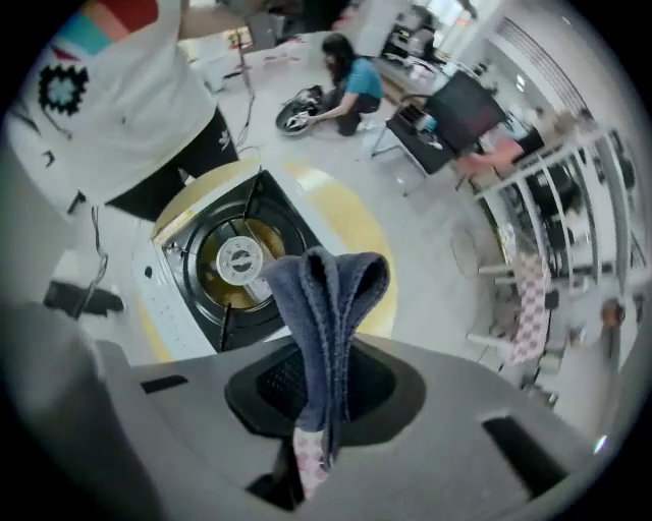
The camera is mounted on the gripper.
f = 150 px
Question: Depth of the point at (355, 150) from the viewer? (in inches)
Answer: 47.5 in

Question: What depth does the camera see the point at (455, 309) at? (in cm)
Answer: 120.3 cm

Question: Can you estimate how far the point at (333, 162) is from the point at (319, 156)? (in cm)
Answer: 13.1 cm

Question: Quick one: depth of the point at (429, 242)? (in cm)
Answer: 122.0 cm

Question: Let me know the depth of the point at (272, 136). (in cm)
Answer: 110.2 cm

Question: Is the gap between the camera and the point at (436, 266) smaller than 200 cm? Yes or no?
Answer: yes

